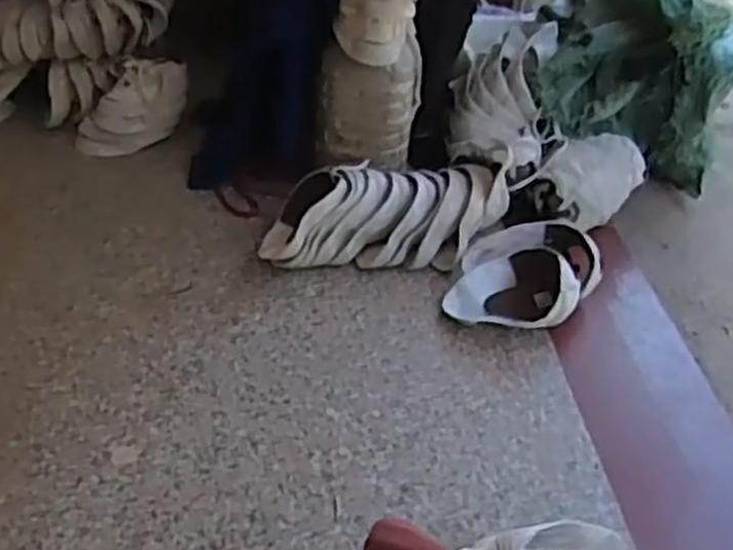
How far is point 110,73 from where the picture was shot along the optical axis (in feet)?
5.871

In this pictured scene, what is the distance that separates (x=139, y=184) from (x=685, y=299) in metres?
1.042

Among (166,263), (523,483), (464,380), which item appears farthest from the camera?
(166,263)

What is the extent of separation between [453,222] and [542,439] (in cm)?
42.5

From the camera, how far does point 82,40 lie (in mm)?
1681

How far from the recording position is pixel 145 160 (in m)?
1.665

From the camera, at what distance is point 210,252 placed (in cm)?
143.1

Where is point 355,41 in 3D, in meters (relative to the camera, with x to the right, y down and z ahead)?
(-0.021, -0.400, 1.385)

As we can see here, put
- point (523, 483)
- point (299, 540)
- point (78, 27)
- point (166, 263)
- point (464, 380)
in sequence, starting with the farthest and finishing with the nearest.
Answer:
point (78, 27)
point (166, 263)
point (464, 380)
point (523, 483)
point (299, 540)

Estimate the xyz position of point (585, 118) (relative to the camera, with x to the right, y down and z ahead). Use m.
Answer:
(0.451, -0.328, 1.727)

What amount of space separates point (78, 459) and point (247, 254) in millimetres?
490

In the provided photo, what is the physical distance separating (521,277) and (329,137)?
17.41 inches

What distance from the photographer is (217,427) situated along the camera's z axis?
1.126 m

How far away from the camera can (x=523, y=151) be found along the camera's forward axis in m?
1.624

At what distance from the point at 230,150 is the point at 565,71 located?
0.725 metres

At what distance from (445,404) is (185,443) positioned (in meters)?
0.374

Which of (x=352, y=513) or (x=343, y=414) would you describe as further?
(x=343, y=414)

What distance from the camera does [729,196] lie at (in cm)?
194.2

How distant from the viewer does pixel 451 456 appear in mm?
1135

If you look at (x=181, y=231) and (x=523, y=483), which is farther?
(x=181, y=231)

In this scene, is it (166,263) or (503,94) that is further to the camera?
(503,94)

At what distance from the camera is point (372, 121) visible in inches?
58.73

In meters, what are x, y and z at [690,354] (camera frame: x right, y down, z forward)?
(0.506, 0.121, 1.344)
